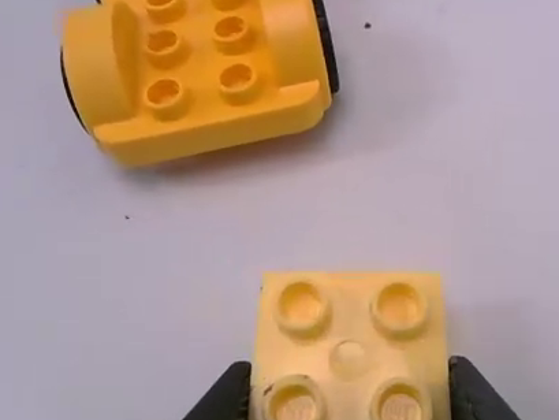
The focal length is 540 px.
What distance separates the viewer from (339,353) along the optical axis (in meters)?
0.087

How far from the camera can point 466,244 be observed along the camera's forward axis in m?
0.114

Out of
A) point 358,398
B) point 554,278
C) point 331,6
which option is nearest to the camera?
point 358,398

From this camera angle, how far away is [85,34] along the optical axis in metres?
0.118

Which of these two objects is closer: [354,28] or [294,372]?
[294,372]

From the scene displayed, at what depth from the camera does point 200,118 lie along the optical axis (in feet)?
0.385

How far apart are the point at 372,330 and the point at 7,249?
0.093 m

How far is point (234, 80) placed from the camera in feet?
0.396

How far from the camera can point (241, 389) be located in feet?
0.273

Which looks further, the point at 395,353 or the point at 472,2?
the point at 472,2

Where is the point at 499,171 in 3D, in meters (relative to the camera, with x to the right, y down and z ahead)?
(0.051, -0.009, 0.121)

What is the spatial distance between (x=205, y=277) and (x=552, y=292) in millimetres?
74

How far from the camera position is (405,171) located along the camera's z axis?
0.411ft

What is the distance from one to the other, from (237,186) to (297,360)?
0.180ft

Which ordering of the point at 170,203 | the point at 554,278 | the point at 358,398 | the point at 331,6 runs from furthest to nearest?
the point at 331,6 > the point at 170,203 > the point at 554,278 > the point at 358,398

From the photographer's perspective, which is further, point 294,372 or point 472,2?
point 472,2

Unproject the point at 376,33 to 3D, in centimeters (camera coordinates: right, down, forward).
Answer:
(2.8, -5.0, 14.9)

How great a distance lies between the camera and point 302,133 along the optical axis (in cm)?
13.6

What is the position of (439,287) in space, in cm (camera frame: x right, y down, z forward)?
(2.8, 1.4, 9.1)

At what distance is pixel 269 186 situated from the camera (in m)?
0.130

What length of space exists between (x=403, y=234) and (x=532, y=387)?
40mm
